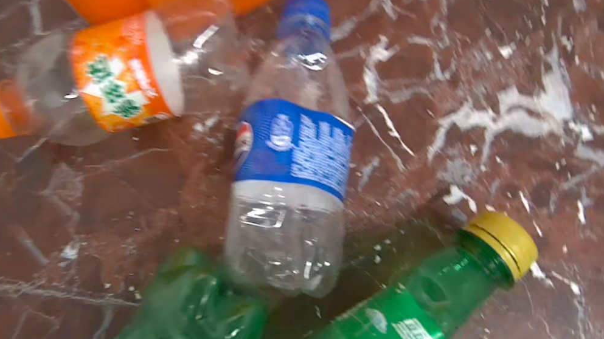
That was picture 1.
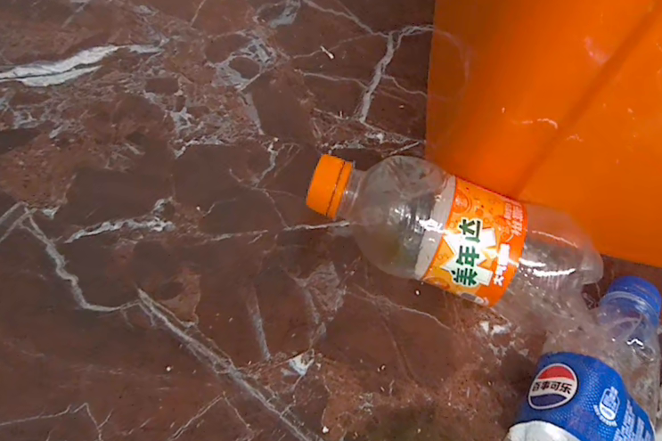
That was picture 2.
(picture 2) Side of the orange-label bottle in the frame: right.
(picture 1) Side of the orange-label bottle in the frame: left.
